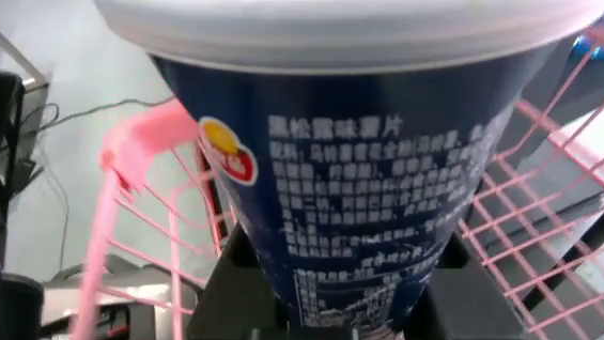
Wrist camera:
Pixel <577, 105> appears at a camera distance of 45.8 cm.
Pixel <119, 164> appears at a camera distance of 22.1 cm.
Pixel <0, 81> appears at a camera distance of 48.8 cm.
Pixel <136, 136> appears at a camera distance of 23.6 cm.
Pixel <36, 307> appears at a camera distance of 43.0 cm.
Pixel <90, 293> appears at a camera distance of 16.1 cm.
